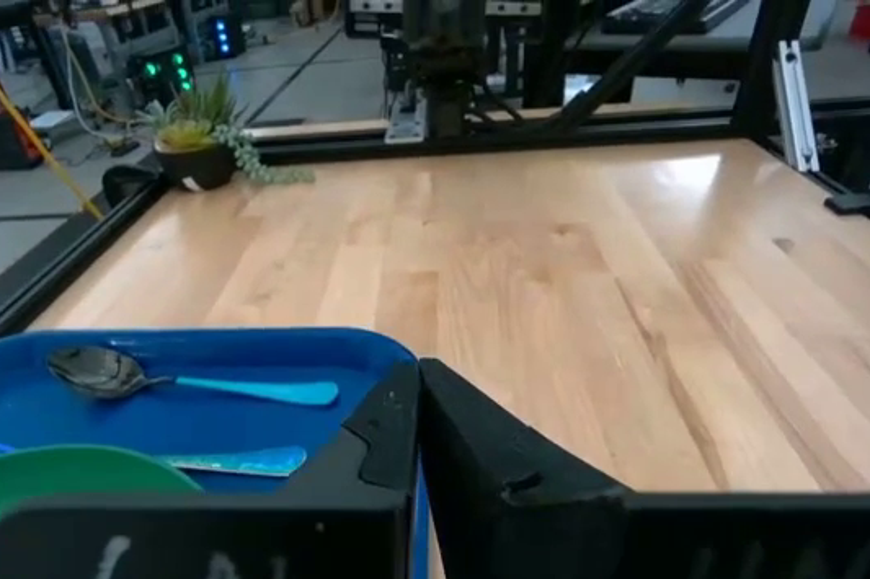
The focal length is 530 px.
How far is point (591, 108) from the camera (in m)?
0.643
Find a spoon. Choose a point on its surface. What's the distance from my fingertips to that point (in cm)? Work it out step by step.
Where the fingertips would meet: pixel (420, 390), depth ~ 11.0 cm
Spoon: pixel (100, 372), depth ~ 35.8 cm
Ahead = object depth - fingertip depth = 35.8 - 11.0 = 24.8 cm
Right of the fingertips ~ -19.5 cm
Down from the fingertips ~ 3.2 cm
Distance = sqrt(ahead**2 + right**2 + down**2) = sqrt(24.8**2 + (-19.5)**2 + 3.2**2) = 31.7 cm
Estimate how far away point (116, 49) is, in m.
4.259
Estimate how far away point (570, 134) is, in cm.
65.7
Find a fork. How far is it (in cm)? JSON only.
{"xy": [278, 462], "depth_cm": 30.2}
